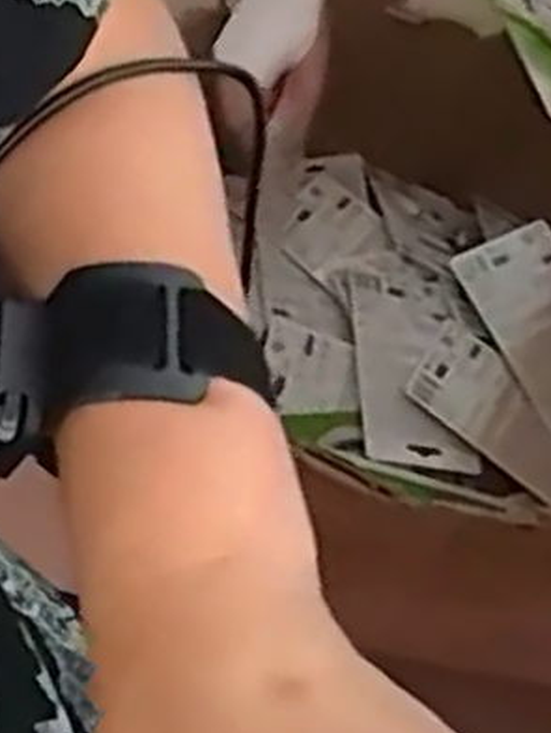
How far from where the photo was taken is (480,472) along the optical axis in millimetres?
977

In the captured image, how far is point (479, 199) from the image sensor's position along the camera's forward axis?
1.160m

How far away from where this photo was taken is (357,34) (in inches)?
43.23

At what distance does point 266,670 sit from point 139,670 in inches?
0.99

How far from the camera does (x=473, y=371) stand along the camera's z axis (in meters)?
1.020

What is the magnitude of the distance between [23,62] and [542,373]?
801 millimetres

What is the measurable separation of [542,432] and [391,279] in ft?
0.598

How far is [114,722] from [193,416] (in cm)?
7.0

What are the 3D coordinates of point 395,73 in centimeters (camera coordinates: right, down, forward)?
(10.5, -26.1, 110.5)

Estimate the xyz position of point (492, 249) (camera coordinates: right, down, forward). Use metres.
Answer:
(0.188, -0.101, 1.081)

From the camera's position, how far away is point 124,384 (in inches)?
10.52

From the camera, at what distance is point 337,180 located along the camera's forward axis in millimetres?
1118

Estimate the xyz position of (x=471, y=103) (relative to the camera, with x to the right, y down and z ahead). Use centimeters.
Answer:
(16.9, -22.8, 108.3)

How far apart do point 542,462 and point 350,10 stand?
1.402 feet

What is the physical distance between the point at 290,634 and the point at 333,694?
0.015 m

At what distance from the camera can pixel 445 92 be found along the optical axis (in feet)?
3.560

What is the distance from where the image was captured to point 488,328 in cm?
105.1

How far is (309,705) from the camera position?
0.766 ft
